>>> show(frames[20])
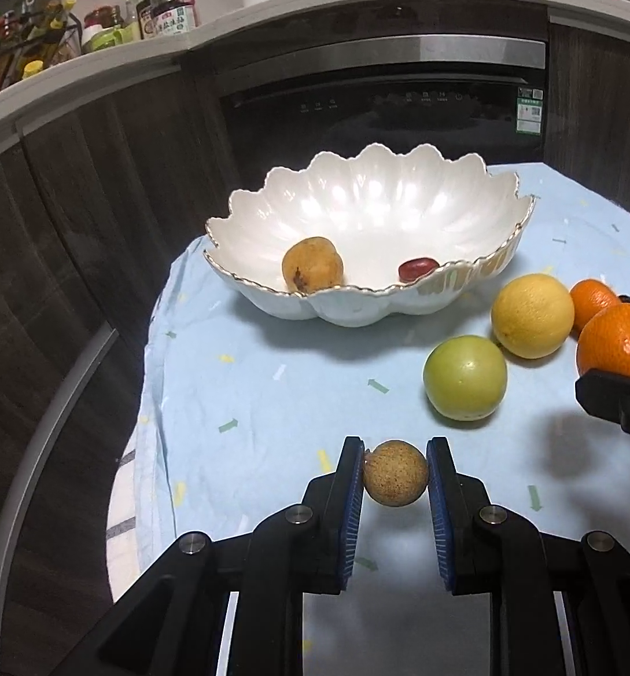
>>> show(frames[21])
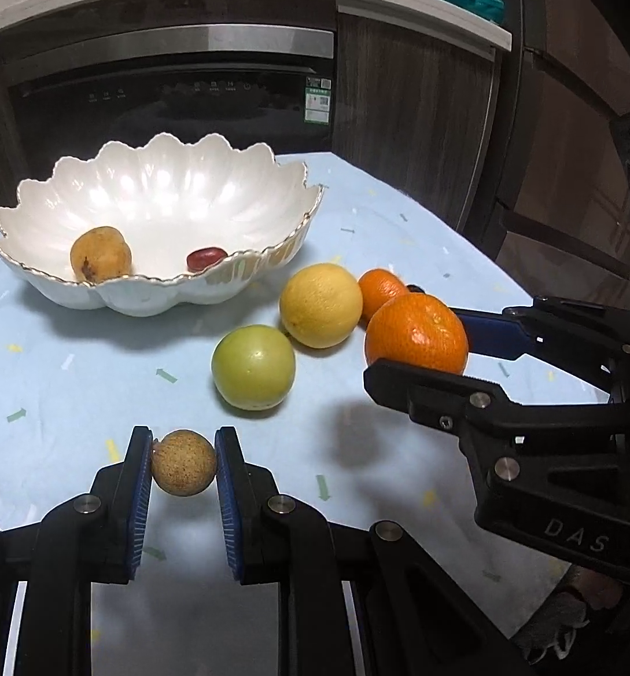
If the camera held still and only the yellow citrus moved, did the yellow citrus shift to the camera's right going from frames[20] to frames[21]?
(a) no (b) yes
(a) no
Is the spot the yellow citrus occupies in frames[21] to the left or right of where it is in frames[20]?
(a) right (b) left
(b) left
